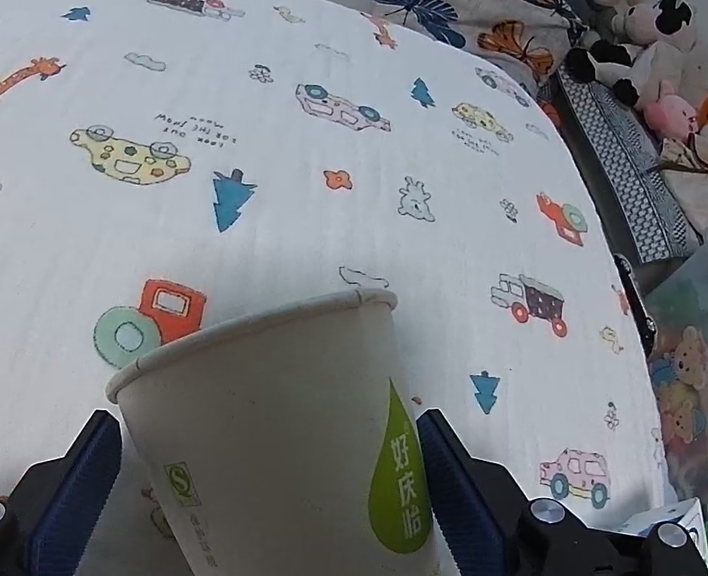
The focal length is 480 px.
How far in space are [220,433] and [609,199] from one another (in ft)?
3.35

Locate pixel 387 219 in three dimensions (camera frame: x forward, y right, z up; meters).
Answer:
(0.213, 0.015, 0.030)

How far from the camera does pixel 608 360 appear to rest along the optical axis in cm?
24.0

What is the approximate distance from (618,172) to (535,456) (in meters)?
0.91

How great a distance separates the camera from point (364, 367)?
0.294 ft

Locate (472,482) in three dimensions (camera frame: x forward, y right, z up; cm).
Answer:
(8.9, 2.5, -3.8)

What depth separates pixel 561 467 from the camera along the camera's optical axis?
191mm

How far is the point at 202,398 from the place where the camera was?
0.261 ft

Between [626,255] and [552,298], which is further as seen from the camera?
[626,255]

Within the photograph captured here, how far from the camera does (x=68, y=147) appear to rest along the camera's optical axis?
0.521ft

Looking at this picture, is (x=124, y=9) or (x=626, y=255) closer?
(x=124, y=9)

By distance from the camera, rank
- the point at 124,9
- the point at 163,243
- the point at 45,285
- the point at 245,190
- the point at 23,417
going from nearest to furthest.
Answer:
the point at 23,417 < the point at 45,285 < the point at 163,243 < the point at 245,190 < the point at 124,9

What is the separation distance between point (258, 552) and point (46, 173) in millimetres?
152

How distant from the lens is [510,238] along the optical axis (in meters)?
0.25

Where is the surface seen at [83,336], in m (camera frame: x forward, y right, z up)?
(0.130, -0.082, -0.015)

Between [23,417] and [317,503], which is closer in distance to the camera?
[317,503]

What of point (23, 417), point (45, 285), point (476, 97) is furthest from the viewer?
point (476, 97)

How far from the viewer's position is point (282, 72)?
237 mm

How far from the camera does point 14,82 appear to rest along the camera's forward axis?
16.1 cm

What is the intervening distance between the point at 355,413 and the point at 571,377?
0.17 m

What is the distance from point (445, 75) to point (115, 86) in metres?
0.23

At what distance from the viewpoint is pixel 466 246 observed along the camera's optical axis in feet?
0.75

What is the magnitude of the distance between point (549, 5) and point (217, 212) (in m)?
1.06
